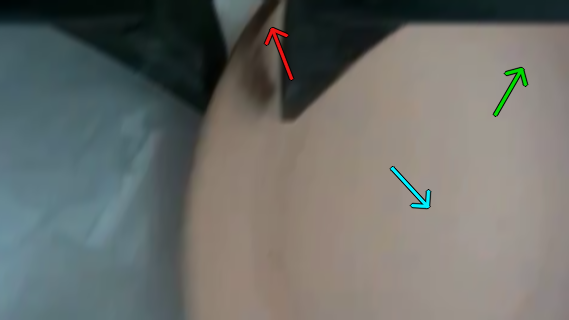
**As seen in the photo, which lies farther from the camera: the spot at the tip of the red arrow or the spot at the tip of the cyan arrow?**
spot at the tip of the cyan arrow

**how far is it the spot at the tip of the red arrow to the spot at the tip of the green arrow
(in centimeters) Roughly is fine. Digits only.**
12

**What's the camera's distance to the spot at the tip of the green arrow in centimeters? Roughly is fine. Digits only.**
17

